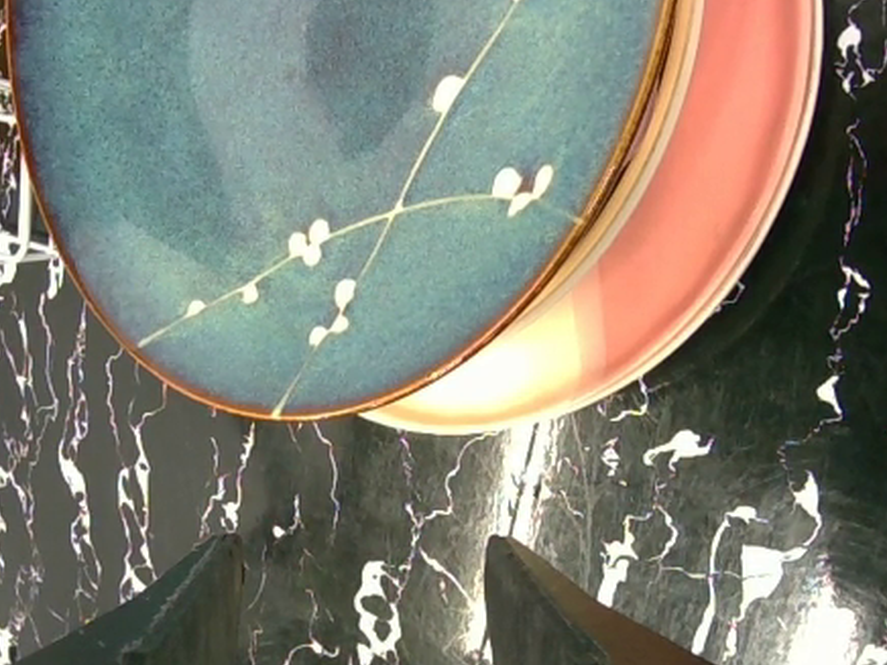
Input: Is the pink plate at (690, 243) sitting left or right of the teal plate at (318, 163) in the photo?
Output: right
Input: After the gripper moves 5.9 cm in its pointing direction, are the fingertips beyond the point level with the teal plate at (318, 163)? Return a boolean.
Output: False
Input: Does a forward move of 6 cm take the gripper's fingertips past the pink plate at (690, 243)? Return a boolean.
Output: False
